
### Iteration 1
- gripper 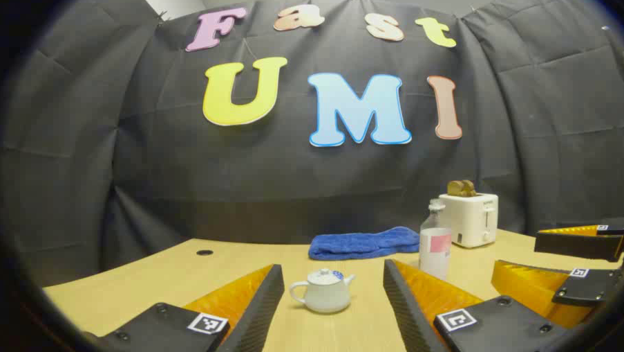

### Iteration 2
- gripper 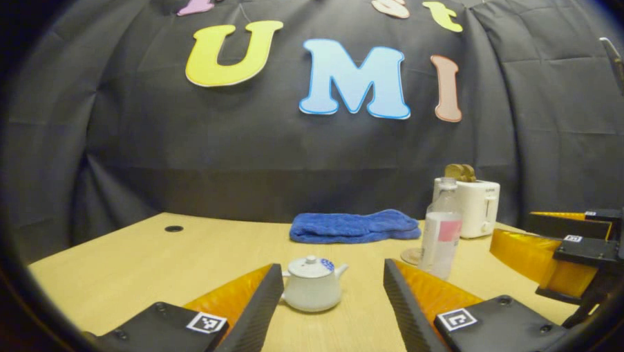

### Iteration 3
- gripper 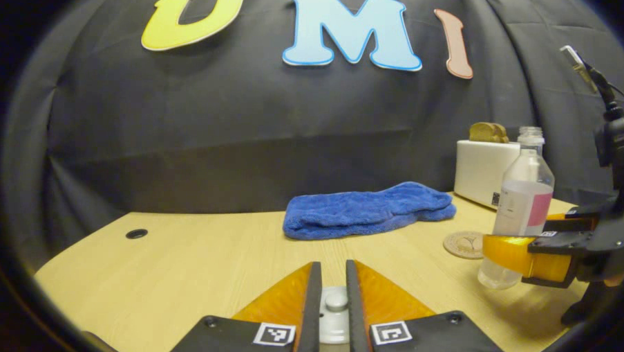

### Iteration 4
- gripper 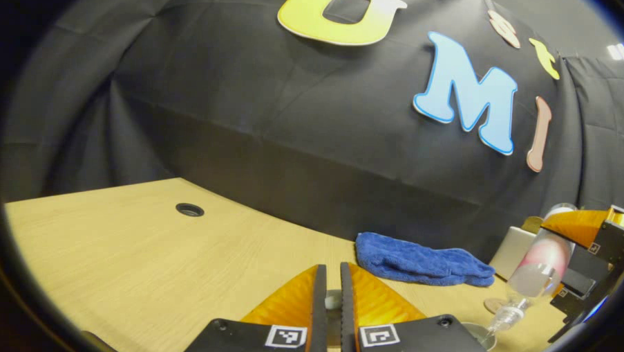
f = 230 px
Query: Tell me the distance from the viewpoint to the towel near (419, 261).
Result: About 38.3 cm from the camera.
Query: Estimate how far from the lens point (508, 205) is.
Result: Roughly 47.6 cm from the viewpoint.
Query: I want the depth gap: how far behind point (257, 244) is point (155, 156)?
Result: Looks like 14.6 cm.
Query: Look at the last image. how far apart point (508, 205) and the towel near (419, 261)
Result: Close to 40.8 cm.
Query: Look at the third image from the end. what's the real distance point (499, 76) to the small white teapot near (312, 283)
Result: Just about 108.9 cm.
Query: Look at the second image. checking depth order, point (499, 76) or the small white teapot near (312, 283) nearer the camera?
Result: The small white teapot near (312, 283), it seems.
